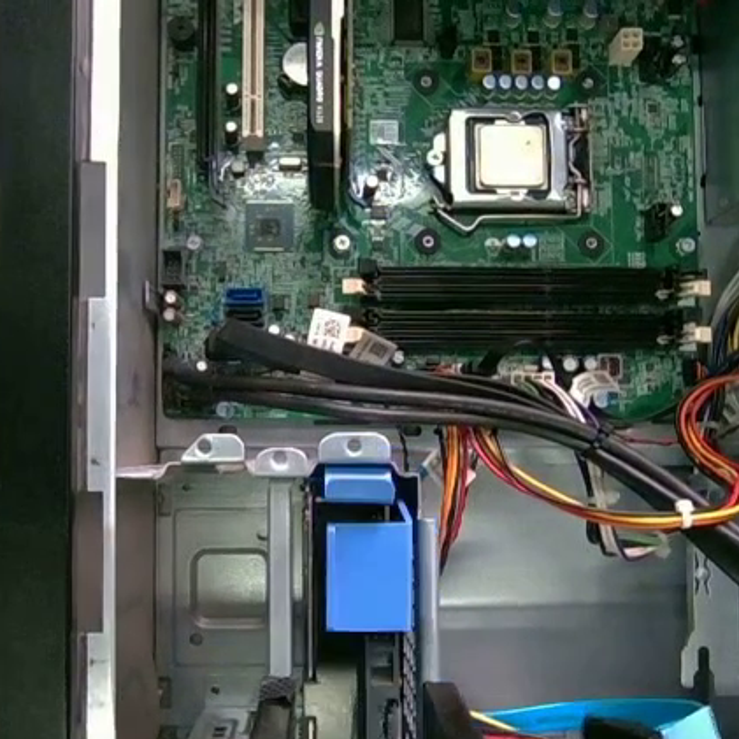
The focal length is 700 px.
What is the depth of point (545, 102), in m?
0.314
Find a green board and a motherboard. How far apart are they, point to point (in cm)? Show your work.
Green board: pixel (643, 123), depth ≈ 31.6 cm
Motherboard: pixel (436, 185), depth ≈ 31.3 cm
Difference in the image plane ≈ 10.0 cm
Depth difference = 31.6 - 31.3 = 0.3 cm
Straight-line distance = sqrt(difference in the image plane^2 + depth difference^2) = sqrt(10.0^2 + 0.3^2) = 10.0 cm
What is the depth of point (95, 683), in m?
0.155
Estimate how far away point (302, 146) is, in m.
0.311
